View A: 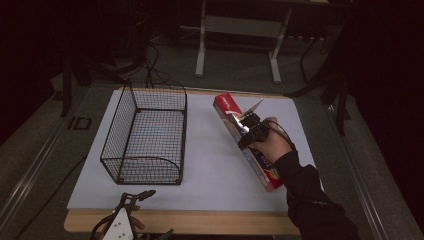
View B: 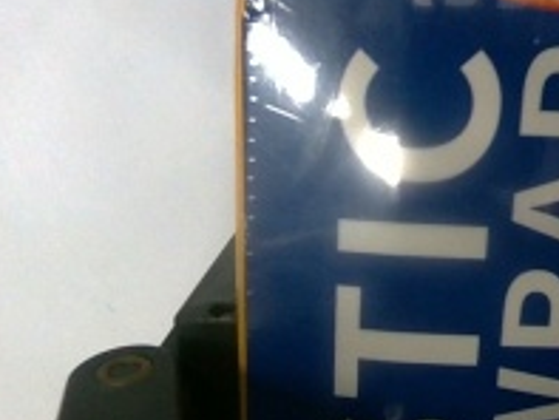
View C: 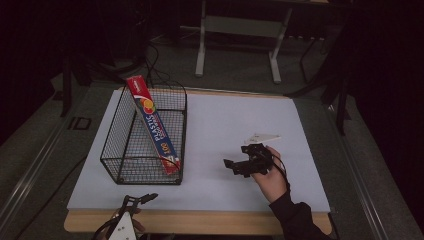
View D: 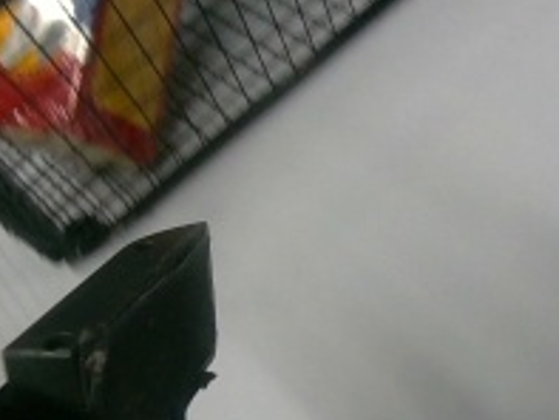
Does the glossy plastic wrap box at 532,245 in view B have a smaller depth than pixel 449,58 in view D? yes
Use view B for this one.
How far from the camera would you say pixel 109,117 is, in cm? 21.0
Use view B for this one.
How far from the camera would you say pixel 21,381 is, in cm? 21.5
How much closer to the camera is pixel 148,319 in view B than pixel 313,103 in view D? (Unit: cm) 6.7
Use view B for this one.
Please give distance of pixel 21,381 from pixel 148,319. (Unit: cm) 4.6
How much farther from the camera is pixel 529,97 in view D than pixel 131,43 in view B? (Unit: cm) 3.6
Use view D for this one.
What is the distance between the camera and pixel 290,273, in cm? 23.2
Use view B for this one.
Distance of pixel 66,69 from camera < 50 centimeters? yes
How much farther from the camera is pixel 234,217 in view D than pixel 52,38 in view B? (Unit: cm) 4.2
